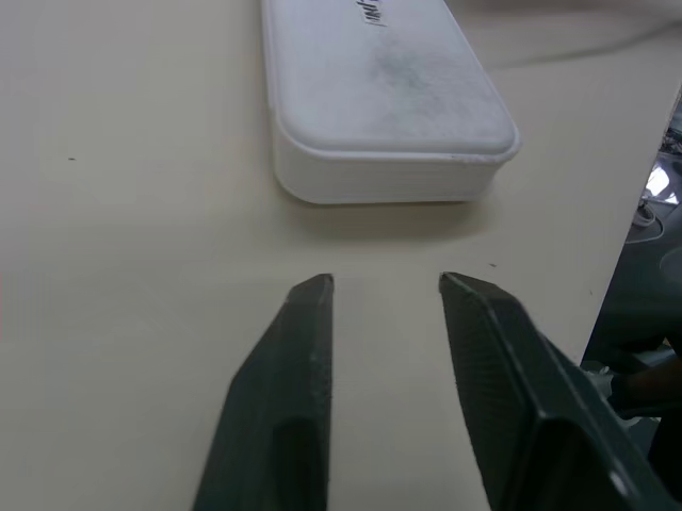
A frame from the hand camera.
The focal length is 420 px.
Question: depth of the point at column 351, row 169
1: 6.5 cm
2: 13.2 cm
Answer: 2

Question: What's the depth to the point at column 340, row 77?
1: 14.3 cm
2: 21.1 cm
3: 9.7 cm
4: 6.6 cm
Answer: 1

Question: The point at column 454, row 353 and the point at column 271, row 56: distance?
1: 1.8 cm
2: 3.3 cm
3: 6.4 cm
4: 12.1 cm
Answer: 4

Question: dist the point at column 359, row 203 to the point at column 472, row 155?
1: 9.3 cm
2: 4.3 cm
3: 20.1 cm
Answer: 2

Question: does the point at column 476, row 225 sit further than 10 cm away from the lens
1: No
2: Yes
Answer: 2

Question: I'm trying to figure out how much farther back the point at column 472, row 155 is than the point at column 454, row 353. Any idea?
1: 1.8 cm
2: 8.4 cm
3: 5.0 cm
4: 3.0 cm
Answer: 3

